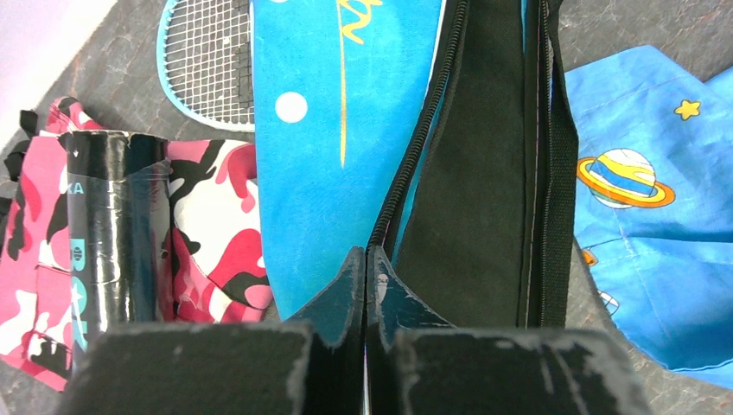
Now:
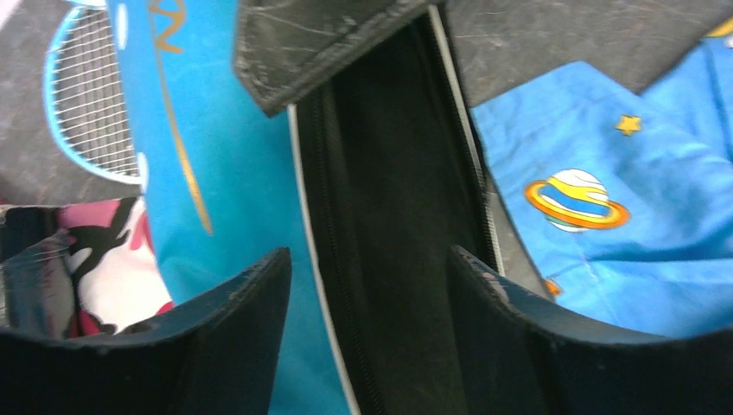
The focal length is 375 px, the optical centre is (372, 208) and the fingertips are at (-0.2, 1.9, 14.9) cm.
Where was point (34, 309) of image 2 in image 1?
[142, 217]
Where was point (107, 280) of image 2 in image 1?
[195, 206]
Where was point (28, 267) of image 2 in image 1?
[142, 183]
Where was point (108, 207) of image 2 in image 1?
[200, 146]
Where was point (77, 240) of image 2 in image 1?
[174, 171]
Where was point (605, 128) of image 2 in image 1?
[663, 111]
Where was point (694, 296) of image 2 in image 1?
[729, 280]
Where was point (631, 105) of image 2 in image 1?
[694, 90]
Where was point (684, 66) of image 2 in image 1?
out of view
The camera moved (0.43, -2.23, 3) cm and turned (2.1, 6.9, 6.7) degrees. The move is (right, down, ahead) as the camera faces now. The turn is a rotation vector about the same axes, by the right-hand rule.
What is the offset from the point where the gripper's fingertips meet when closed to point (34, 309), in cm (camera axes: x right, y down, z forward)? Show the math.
In image 1: (142, 217)
Lens distortion: small
Without the rotation = (142, 217) rotated by (-2.1, -6.9, -6.7) degrees = (78, 264)
Parallax in y = 264 - 309 = -45 px
Pixels from centre = 264 - 208 = 56 px
Depth = (focal length * move down - pixels from centre * move ahead) / parallax = (375 * (-2.23) - 56 * 3) / (-45) = (-836.25 - 168) / (-45) = -1004.25 / (-45) = 22.3 cm
Right of the camera: about -20.4 cm
Down from the camera: about 6.0 cm
From the fingertips = (right, down, depth) - fingertips = (-20.4, 6.0, 22.3) - (-0.2, 1.9, 14.9) = (-20.2, 4.1, 7.4) cm
Between the fingers? no
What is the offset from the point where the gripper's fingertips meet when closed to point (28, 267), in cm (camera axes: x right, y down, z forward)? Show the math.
In image 1: (142, 183)
Lens distortion: small
Without the rotation = (142, 183) rotated by (-2.1, -6.9, -6.7) degrees = (74, 227)
Parallax in x = 74 - 28 = 46 px
Pixels from centre = 74 - 372 = -298 px
Depth = (focal length * move right - pixels from centre * move ahead) / parallax = (375 * 0.43 - (-298) * 3) / 46 = (161.25 - (-894)) / 46 = 1055.25 / 46 = 22.9 cm
Right of the camera: about -21.3 cm
Down from the camera: about 3.7 cm
From the fingertips = (right, down, depth) - fingertips = (-21.3, 3.7, 22.9) - (-0.2, 1.9, 14.9) = (-21.1, 1.8, 8.0) cm
Between the fingers? no
